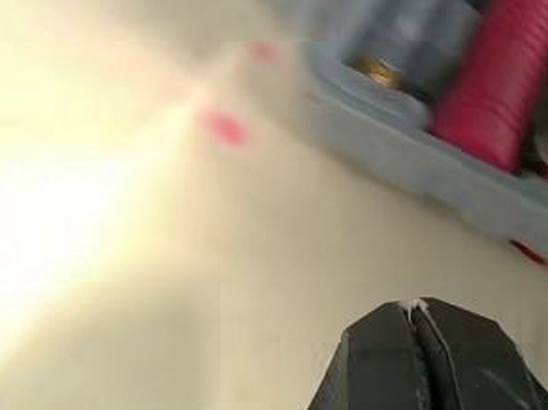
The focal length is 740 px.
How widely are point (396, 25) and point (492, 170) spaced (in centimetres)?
4.9

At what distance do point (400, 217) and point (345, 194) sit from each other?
1.4 centimetres

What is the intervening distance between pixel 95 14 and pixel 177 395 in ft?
0.32

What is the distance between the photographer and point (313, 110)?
173 mm

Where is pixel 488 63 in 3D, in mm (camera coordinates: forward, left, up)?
(183, -54, 35)

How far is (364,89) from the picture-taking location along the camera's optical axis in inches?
6.69

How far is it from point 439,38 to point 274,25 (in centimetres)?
4.3

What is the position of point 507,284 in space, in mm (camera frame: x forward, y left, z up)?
(173, -56, -19)

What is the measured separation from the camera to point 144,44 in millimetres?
185

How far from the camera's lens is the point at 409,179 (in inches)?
6.78

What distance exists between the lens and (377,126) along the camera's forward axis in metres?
0.17

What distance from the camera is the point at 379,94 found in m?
0.17

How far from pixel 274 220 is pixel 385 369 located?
96mm

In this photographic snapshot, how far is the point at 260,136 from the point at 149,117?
2.6 centimetres

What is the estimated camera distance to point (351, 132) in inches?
6.75

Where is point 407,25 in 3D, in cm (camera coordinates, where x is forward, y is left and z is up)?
(19.1, -3.5, 4.6)

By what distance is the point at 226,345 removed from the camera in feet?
0.49

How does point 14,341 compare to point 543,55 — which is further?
point 543,55

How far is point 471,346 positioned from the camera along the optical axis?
0.07 metres
